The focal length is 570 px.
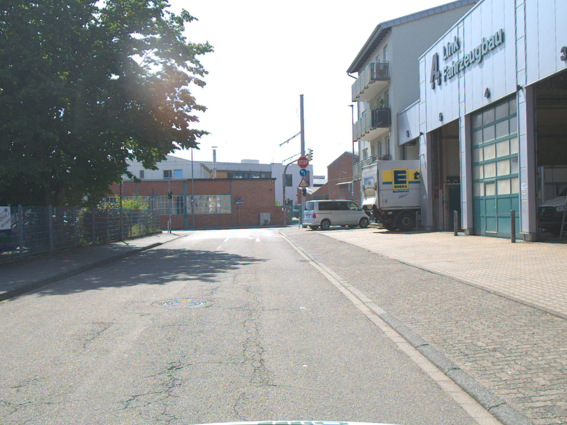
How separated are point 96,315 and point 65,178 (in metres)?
12.6

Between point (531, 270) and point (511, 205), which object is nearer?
point (531, 270)

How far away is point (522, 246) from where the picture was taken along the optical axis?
54.8 ft

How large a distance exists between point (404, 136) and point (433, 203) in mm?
5650

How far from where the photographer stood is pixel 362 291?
10.6 m

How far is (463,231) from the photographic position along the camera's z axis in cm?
2625

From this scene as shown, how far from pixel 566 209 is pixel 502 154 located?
9.73 ft

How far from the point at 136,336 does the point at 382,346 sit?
293 centimetres

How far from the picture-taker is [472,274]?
11.5 m

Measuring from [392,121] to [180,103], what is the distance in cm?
1597

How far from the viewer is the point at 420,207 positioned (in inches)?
1201

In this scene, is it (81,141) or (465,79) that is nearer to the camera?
(81,141)

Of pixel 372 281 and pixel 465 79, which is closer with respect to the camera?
pixel 372 281

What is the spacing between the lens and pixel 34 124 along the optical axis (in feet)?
64.5

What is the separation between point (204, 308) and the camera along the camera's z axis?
8871mm

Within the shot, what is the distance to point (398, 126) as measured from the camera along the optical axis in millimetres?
34616

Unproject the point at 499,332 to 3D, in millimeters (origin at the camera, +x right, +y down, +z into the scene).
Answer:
(2483, 1317, 6621)

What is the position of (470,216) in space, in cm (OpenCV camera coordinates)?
(769, 17, 2374)

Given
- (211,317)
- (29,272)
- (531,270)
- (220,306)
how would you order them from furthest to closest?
(29,272) > (531,270) > (220,306) > (211,317)

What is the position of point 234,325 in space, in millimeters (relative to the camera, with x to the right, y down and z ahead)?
(-658, 1438, 7650)

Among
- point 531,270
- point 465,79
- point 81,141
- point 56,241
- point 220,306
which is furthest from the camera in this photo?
point 465,79

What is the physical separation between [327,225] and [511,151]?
19.5 metres

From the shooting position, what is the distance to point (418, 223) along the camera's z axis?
29.6 metres
